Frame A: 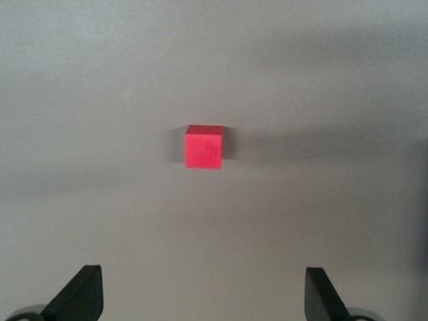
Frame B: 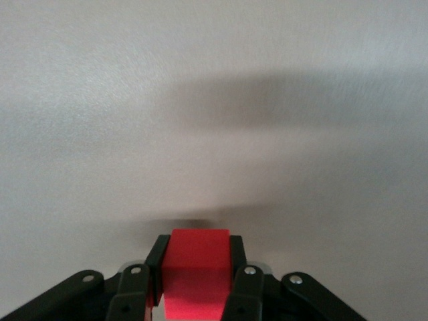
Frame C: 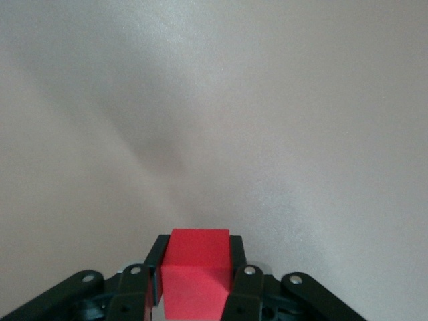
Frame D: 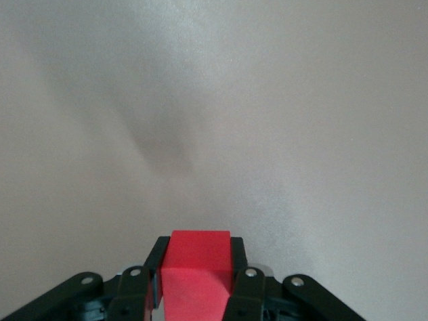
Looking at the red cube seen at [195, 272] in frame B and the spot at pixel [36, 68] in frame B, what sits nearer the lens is the red cube seen at [195, 272] in frame B.
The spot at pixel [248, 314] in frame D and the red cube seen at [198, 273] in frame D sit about 4.7 cm from each other.
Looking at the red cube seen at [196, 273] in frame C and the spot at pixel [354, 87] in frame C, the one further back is the spot at pixel [354, 87] in frame C.
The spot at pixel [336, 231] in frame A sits 37.7 cm from the camera.
